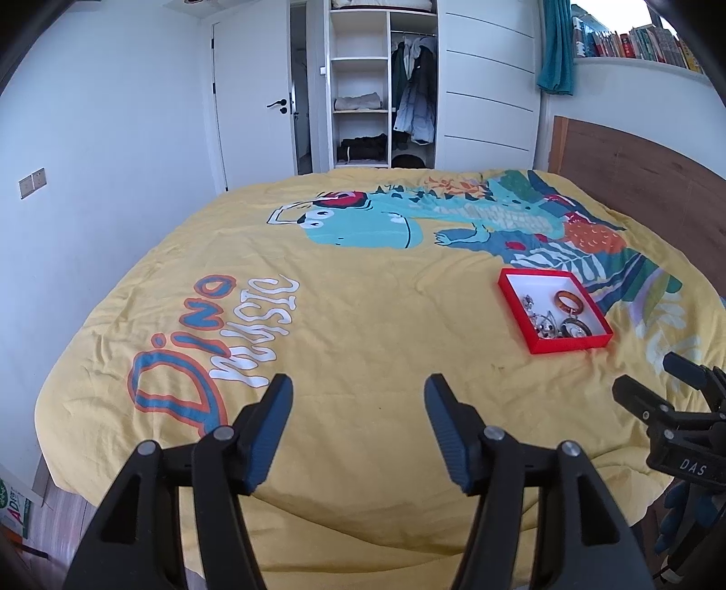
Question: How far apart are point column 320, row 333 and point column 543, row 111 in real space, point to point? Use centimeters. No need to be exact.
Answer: 204 cm

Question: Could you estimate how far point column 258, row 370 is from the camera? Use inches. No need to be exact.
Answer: 15 in

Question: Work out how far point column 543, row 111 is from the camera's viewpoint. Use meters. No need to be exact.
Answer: 1.22 m

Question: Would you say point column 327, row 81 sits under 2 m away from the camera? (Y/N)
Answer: Y

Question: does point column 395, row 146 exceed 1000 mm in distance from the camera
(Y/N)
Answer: Y

